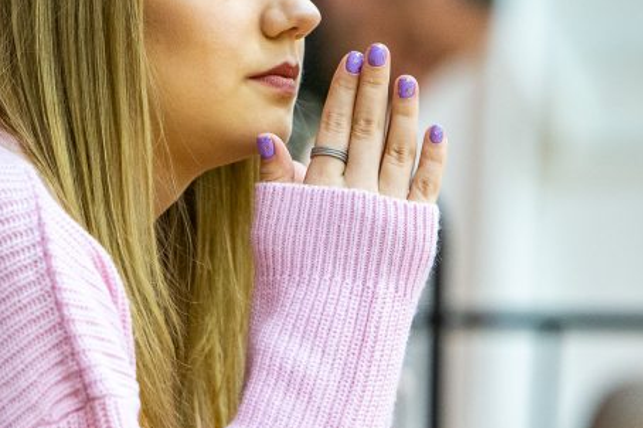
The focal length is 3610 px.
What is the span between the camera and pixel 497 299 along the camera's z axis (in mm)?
10987

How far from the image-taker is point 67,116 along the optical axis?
8.61ft

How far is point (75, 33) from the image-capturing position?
2.61m

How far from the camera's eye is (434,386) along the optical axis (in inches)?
201

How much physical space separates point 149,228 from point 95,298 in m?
0.29

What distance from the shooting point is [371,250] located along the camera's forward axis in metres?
2.53

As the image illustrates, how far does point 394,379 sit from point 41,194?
300mm

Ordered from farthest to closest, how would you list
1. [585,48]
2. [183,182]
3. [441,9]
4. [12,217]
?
[585,48]
[441,9]
[183,182]
[12,217]

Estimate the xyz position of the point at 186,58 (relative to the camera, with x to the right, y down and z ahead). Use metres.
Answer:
(-0.10, -0.11, 2.65)

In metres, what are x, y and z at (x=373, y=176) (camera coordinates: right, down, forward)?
(0.04, -0.03, 2.62)

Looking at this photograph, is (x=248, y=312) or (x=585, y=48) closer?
(x=248, y=312)

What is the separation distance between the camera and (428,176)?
265cm

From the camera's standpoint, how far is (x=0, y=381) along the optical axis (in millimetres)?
2263

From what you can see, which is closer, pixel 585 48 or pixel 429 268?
pixel 429 268

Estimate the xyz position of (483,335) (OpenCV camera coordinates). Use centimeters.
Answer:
(48, 35, 1057)

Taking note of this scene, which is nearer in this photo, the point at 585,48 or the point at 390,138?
the point at 390,138

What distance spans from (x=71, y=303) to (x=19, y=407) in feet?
0.27

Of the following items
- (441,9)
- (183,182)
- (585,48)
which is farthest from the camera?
(585,48)

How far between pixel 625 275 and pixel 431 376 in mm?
7661

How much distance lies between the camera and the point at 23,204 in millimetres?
2347

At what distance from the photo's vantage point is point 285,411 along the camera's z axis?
2415 millimetres

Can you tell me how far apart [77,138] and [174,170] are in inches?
5.6

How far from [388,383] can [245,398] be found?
110mm
